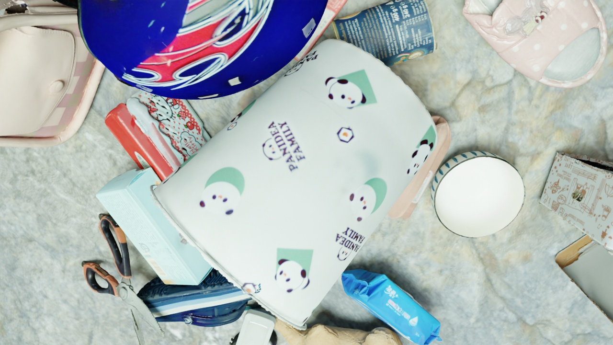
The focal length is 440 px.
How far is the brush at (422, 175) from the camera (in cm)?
58.9
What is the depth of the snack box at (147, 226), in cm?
60.5
